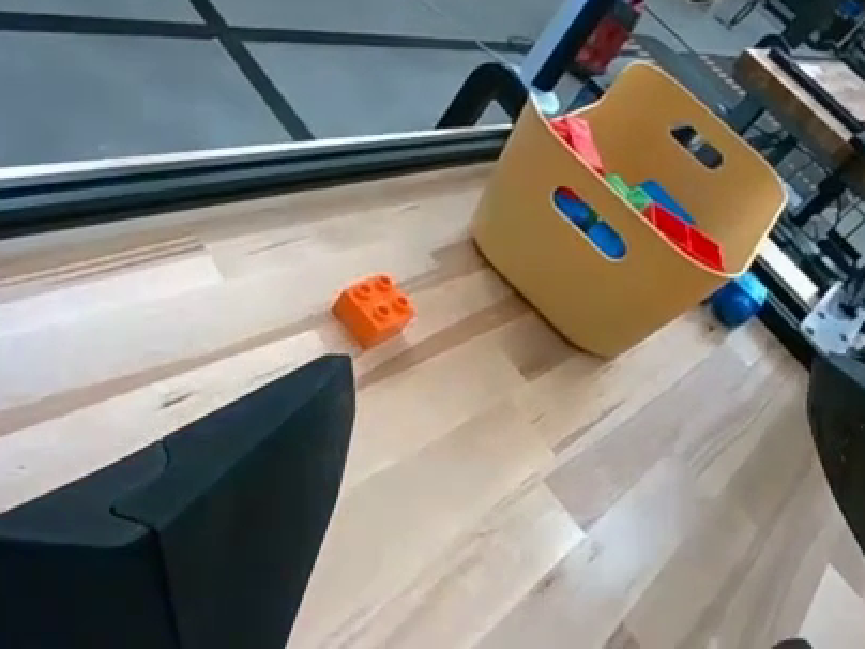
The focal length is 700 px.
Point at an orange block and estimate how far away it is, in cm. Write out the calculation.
Position in the image: (373, 309)
Endpoints: (354, 281), (392, 338)
Apparent size = √((392 − 354)² + (338 − 281)²) = 69 px
Physical size ≈ 3.8 cm
Distance from the camera = focal length × physical size ÷ apparent size = 700 × 3.8 ÷ 69 = 38.6 cm
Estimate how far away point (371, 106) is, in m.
2.23
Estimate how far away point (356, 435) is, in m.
0.35
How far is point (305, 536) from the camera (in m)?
0.09
